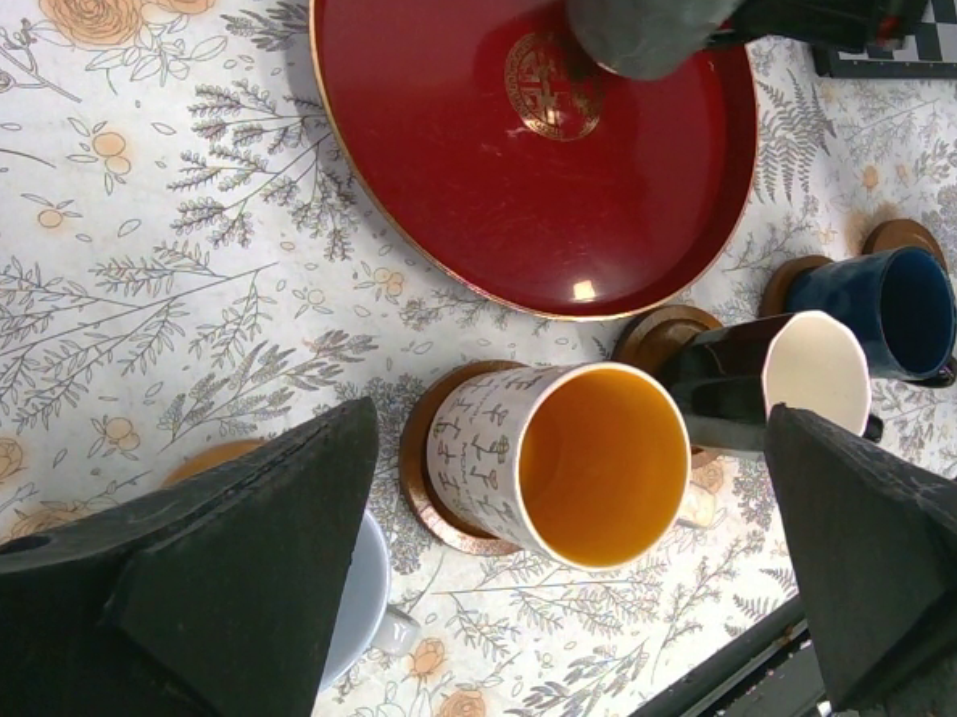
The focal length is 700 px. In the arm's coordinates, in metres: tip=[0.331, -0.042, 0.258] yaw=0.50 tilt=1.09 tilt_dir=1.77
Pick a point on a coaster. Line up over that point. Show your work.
Coaster: pixel (416, 450)
Where the gripper would land: (346, 428)
Offset right in the image ~ 0.035 m
Offset up in the image ~ -0.011 m
Image right, in the arm's axes = (cos(yaw), sin(yaw)) = (cos(0.50), sin(0.50)) = (0.878, 0.479)
Image up, in the arm's axes = (-sin(yaw), cos(yaw)) = (-0.479, 0.878)
Move = offset right * image right + offset up * image up = 0.035 * (0.878, 0.479) + (-0.011) * (-0.479, 0.878) = (0.036, 0.007) m
Target = tip + move = (0.331, -0.042) + (0.036, 0.007) = (0.367, -0.035) m
Distance to move = sqrt(0.036**2 + 0.007**2) = 0.037 m
Lined up already (within 0.02 m)? 0.037 >= 0.02, so no
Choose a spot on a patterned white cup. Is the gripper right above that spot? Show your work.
Patterned white cup: pixel (558, 442)
Where the gripper would land: (346, 428)
Offset right in the image ~ 0.108 m
Offset up in the image ~ -0.007 m
Image right, in the arm's axes = (cos(yaw), sin(yaw)) = (cos(0.50), sin(0.50)) = (0.878, 0.479)
Image up, in the arm's axes = (-sin(yaw), cos(yaw)) = (-0.479, 0.878)
Move = offset right * image right + offset up * image up = 0.108 * (0.878, 0.479) + (-0.007) * (-0.479, 0.878) = (0.098, 0.046) m
Target = tip + move = (0.331, -0.042) + (0.098, 0.046) = (0.429, 0.004) m
Distance to move = sqrt(0.098**2 + 0.046**2) = 0.108 m
Lined up (within 0.02 m)? 0.108 >= 0.02, so no
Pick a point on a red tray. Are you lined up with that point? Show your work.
Red tray: pixel (558, 173)
Where the gripper would land: (346, 428)
Offset right in the image ~ 0.118 m
Offset up in the image ~ 0.158 m
Image right, in the arm's axes = (cos(yaw), sin(yaw)) = (cos(0.50), sin(0.50)) = (0.878, 0.479)
Image up, in the arm's axes = (-sin(yaw), cos(yaw)) = (-0.479, 0.878)
Move = offset right * image right + offset up * image up = 0.118 * (0.878, 0.479) + 0.158 * (-0.479, 0.878) = (0.028, 0.195) m
Target = tip + move = (0.331, -0.042) + (0.028, 0.195) = (0.359, 0.153) m
Distance to move = sqrt(0.028**2 + 0.195**2) = 0.197 m
Lined up (within 0.02 m)? 0.197 >= 0.02, so no
